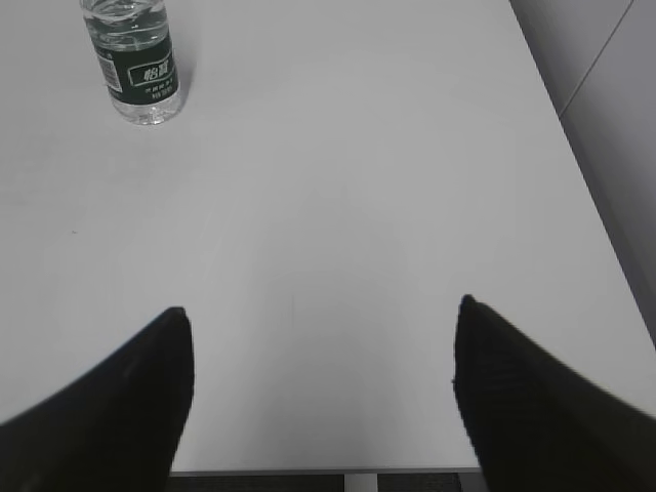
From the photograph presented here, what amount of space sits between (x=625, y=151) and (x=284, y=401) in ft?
1.262

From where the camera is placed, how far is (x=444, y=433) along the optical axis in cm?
31.8

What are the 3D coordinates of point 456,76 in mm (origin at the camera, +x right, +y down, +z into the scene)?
(134, -160, 535)

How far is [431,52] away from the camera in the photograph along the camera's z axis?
1.819 ft

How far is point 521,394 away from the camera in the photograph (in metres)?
0.086

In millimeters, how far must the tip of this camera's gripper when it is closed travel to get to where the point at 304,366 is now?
224

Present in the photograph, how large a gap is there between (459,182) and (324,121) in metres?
0.137

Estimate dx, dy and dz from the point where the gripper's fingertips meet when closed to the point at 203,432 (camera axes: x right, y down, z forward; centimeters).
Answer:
(-7.5, 9.8, 18.3)

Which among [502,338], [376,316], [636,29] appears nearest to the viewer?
[502,338]

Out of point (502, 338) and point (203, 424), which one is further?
point (203, 424)

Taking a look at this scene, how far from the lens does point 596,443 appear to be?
0.066 metres

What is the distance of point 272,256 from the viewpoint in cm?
38.1

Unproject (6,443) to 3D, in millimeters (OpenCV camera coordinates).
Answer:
(-44, 29, 68)

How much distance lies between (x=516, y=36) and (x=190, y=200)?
0.429m

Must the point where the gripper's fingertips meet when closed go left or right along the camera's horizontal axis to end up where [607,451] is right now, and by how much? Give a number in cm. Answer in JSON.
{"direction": "right", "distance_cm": 3.6}

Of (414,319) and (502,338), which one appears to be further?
(414,319)

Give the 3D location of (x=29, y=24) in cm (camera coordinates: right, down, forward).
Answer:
(-30.3, -20.5, 51.0)

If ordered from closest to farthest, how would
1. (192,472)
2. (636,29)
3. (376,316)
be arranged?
(192,472)
(376,316)
(636,29)

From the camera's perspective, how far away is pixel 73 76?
47.3cm

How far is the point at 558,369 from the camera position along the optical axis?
8.8cm

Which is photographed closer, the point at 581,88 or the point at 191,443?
the point at 191,443

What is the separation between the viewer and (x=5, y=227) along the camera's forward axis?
37.2 cm

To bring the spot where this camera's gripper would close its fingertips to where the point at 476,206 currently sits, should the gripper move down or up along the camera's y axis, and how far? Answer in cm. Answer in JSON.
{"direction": "up", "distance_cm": 4.3}

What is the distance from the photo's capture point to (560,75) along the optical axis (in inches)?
22.76

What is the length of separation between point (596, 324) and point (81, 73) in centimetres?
49.2

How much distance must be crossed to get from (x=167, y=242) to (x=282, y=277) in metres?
0.091

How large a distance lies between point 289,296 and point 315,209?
83mm
